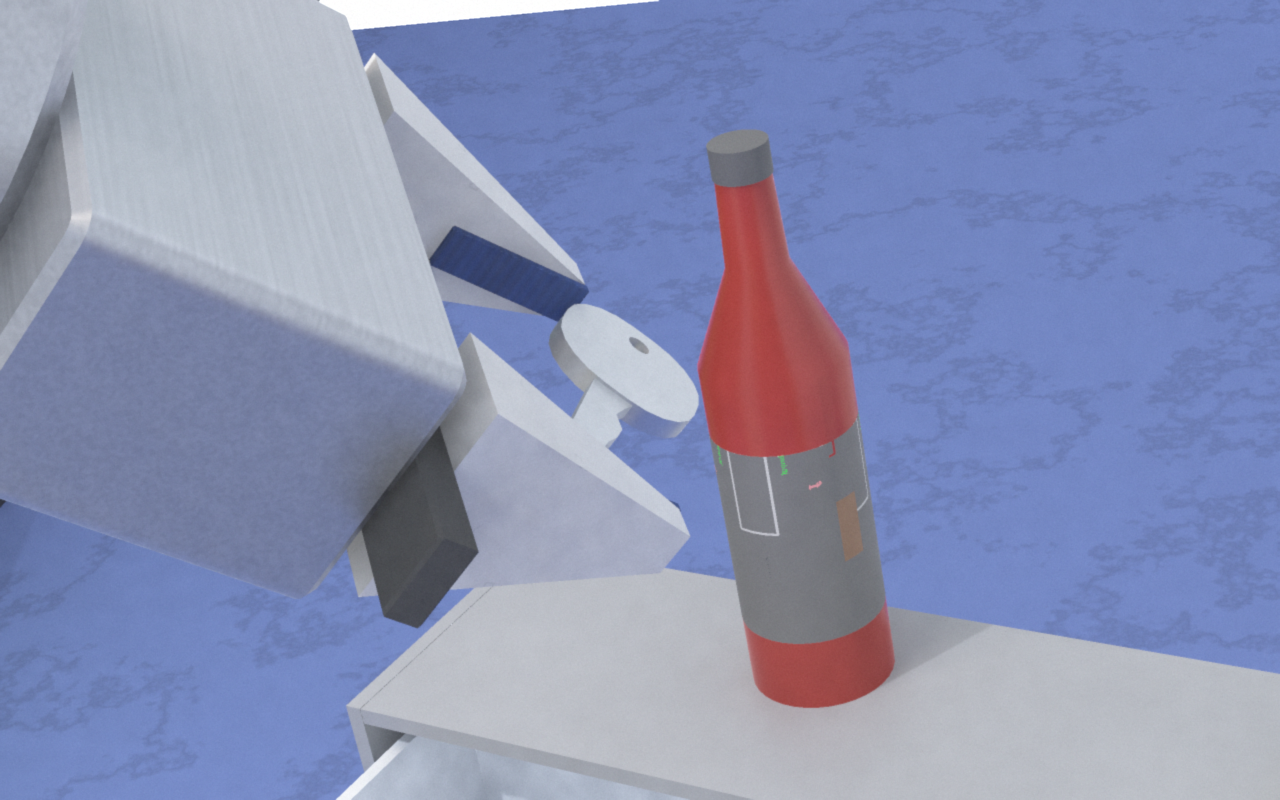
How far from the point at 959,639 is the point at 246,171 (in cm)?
99.1

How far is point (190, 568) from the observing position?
2651 millimetres

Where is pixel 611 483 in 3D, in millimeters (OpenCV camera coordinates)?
(-4, 11, 314)

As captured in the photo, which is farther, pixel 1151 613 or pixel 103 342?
pixel 1151 613

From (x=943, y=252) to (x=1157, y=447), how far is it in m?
0.618

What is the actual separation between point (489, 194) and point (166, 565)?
2371mm

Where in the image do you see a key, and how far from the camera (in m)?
[620, 376], 0.363 m

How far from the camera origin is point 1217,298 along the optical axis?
280.6cm

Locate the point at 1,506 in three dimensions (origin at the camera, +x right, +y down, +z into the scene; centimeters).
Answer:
(-78.4, 13.1, 287.5)

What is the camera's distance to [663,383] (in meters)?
0.371

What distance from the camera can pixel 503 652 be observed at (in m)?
1.313

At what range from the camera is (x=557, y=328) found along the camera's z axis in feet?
1.199

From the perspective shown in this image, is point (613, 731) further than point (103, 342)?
Yes

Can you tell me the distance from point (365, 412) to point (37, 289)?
0.043 metres

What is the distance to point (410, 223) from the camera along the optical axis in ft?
1.019

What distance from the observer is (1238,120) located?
328.5cm

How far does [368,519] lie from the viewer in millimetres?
297

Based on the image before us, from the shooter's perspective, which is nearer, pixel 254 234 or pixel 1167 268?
pixel 254 234
